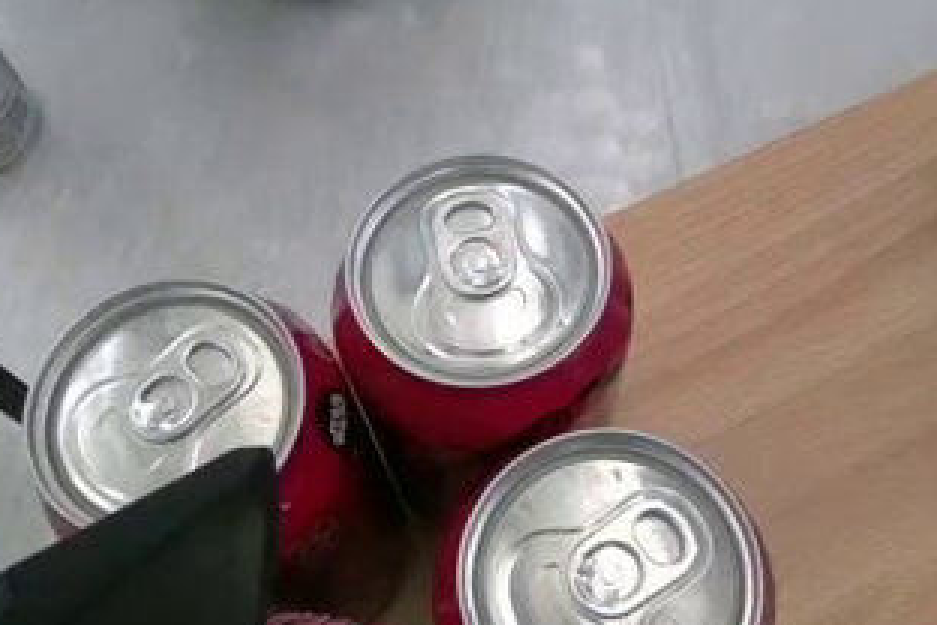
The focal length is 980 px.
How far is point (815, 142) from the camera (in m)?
0.358
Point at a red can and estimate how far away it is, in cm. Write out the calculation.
Pixel: (602, 605)
Edge pixels: (436, 599), (773, 599)
Span in pixels = 773 - 436 = 337 px
True span ≈ 6.2 cm
Distance from the camera = focal length * true span / span in pixels = 980 * 6.2 / 337 = 18.0 cm
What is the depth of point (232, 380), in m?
0.191
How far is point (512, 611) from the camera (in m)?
0.177
